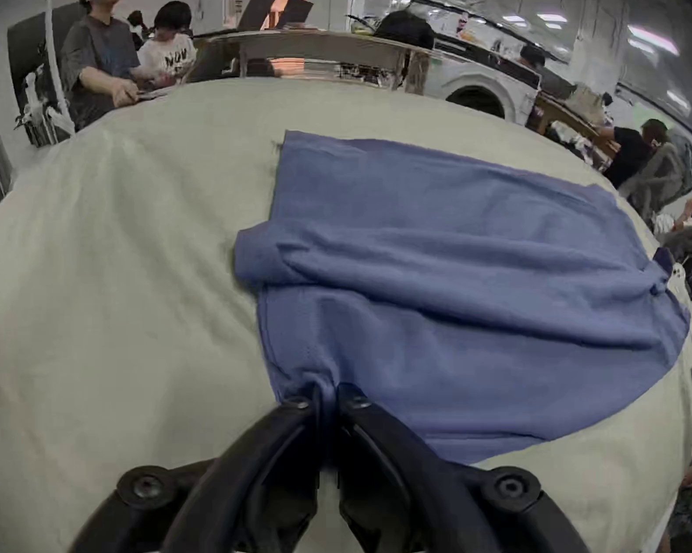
The distance between the lens and the point at (172, 355) is 9.9 centimetres.
The point at (123, 216) has a depth from the camera of 13.8 centimetres.
The point at (115, 307) sits 10.1 centimetres from the camera.
The z-distance from the camera to the point at (129, 281) is 11.4 centimetres.
Looking through the camera, the point at (148, 273) is about 12.0 centimetres away.
From the point at (148, 273) to the point at (172, 355) it is 5.8 centimetres.
